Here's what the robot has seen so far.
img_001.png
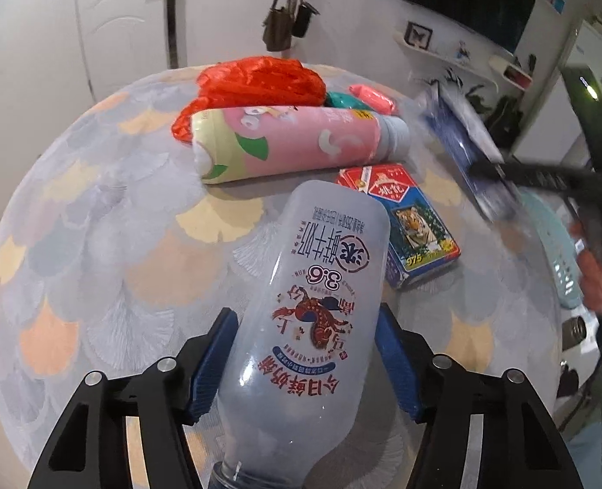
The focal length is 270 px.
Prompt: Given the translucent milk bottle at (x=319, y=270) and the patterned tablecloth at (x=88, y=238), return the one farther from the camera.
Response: the patterned tablecloth

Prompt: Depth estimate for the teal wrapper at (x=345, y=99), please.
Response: 240 millimetres

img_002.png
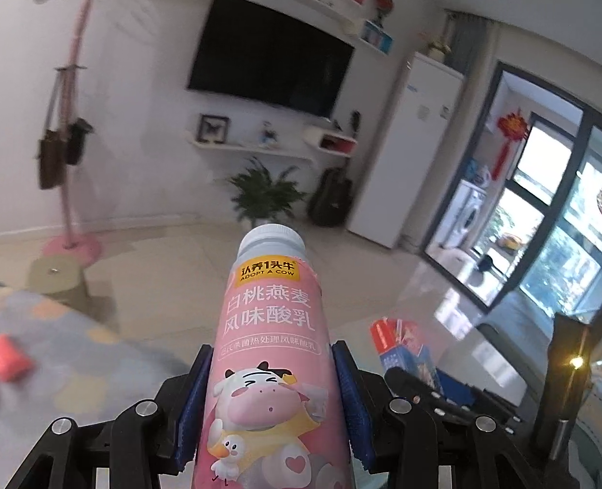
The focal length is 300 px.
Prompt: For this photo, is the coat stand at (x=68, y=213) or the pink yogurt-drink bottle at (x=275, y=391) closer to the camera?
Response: the pink yogurt-drink bottle

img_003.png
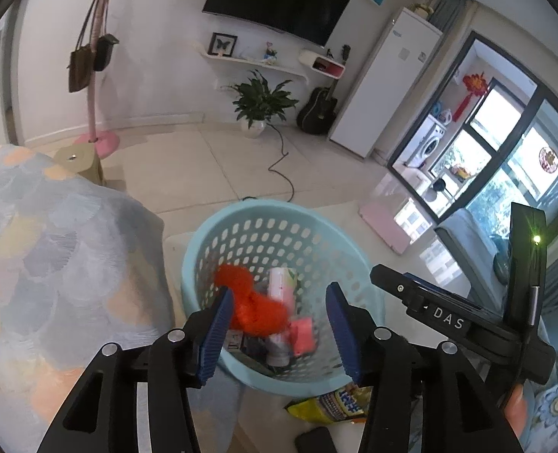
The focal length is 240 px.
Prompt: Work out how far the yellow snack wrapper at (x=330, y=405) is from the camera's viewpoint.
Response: 298 millimetres

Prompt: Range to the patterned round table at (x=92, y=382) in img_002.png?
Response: 217 millimetres

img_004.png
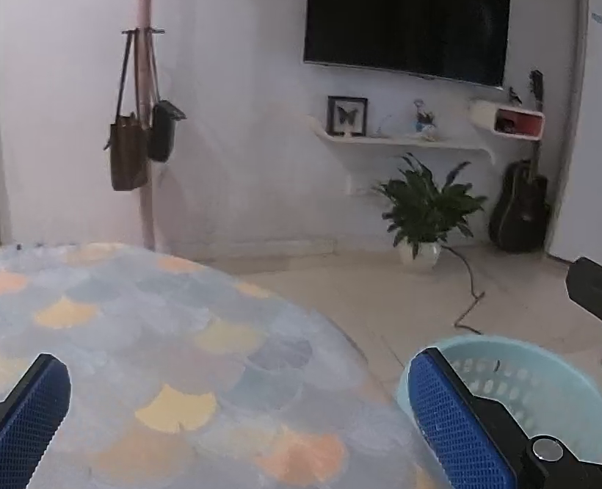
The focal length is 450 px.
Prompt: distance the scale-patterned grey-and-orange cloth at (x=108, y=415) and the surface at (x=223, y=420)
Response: 76 millimetres

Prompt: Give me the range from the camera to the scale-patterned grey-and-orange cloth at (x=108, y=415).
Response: 261 millimetres

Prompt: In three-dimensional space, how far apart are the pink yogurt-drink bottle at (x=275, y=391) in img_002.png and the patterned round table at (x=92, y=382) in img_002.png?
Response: 261 millimetres

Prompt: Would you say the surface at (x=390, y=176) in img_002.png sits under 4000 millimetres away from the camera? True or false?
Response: true

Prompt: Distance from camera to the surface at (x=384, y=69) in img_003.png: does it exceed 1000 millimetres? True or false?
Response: true

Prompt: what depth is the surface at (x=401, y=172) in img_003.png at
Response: 2573 millimetres

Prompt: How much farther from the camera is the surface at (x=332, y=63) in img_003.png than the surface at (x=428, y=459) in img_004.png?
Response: 1333 millimetres

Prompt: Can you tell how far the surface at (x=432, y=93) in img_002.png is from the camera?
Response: 1905 millimetres

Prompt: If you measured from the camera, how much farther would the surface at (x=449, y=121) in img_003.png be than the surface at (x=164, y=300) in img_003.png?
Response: 2361 millimetres

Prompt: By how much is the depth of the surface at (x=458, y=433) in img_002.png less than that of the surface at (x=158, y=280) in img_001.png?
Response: 72 millimetres

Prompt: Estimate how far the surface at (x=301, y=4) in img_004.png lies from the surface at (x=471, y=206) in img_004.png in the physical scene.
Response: 1089 millimetres

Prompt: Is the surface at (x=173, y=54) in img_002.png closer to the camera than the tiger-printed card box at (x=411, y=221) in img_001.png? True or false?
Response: false

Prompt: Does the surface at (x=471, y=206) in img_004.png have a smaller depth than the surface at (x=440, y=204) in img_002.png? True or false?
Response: true

